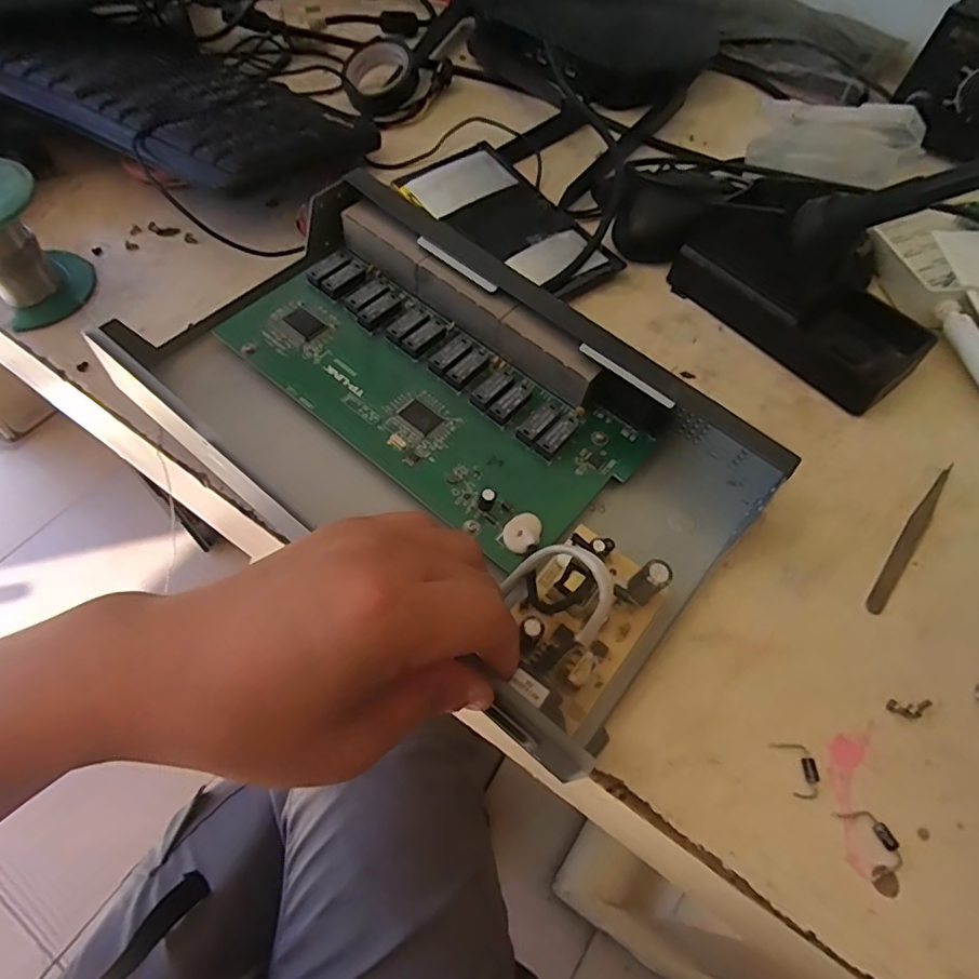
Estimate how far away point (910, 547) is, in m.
0.309
